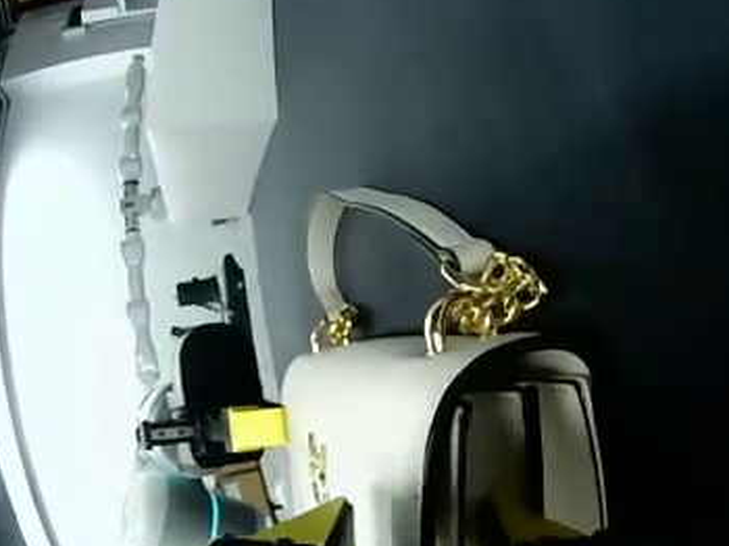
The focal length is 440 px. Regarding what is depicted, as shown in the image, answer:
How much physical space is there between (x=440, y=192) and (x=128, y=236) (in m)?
2.08

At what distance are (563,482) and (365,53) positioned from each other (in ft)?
0.73

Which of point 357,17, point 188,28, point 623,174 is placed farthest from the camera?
point 188,28

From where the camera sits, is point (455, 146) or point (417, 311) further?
point (417, 311)

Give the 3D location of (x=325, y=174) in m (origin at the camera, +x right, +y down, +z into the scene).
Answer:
(-0.028, -0.070, 0.306)

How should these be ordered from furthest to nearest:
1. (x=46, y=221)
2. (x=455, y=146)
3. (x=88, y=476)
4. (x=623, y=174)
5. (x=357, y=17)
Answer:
(x=46, y=221) → (x=88, y=476) → (x=357, y=17) → (x=455, y=146) → (x=623, y=174)

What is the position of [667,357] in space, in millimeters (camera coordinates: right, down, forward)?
(66, 17, 79)

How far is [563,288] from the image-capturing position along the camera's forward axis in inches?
4.32

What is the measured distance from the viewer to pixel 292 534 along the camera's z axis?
8.4 centimetres

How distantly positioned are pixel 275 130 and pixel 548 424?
17.31 inches

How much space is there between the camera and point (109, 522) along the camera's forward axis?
219.8 cm

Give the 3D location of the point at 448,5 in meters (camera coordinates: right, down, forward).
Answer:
(0.029, -0.105, 0.146)

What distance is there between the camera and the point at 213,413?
1.006 ft

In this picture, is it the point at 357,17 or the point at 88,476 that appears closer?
the point at 357,17

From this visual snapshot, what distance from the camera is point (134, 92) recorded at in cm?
197.6

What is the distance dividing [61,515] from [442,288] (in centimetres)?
330.4

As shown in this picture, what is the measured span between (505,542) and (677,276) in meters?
0.07

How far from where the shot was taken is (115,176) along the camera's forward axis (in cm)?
270.0

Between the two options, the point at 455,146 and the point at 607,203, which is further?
the point at 455,146

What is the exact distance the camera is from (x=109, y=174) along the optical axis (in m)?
2.69

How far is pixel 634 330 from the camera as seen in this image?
0.09 meters

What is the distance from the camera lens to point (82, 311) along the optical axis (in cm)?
247.3

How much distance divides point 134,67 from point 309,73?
229.3cm
